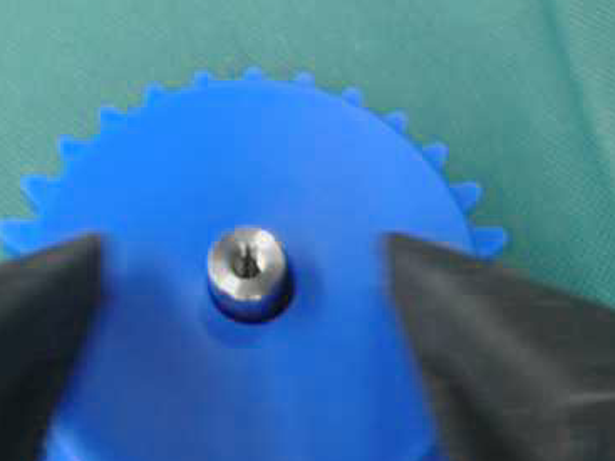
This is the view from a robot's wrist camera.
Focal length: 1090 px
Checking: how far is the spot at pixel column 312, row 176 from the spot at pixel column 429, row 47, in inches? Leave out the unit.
2.3
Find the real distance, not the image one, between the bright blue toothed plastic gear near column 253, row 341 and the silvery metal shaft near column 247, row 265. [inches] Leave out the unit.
0.4
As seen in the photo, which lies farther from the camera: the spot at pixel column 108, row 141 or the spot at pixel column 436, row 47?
spot at pixel column 436, row 47
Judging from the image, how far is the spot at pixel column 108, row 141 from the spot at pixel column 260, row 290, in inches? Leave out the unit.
1.4
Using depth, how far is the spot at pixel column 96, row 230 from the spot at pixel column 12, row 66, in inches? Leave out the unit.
2.1
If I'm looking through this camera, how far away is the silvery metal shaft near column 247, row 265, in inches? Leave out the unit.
6.1
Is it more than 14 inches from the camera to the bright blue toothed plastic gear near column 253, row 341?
No
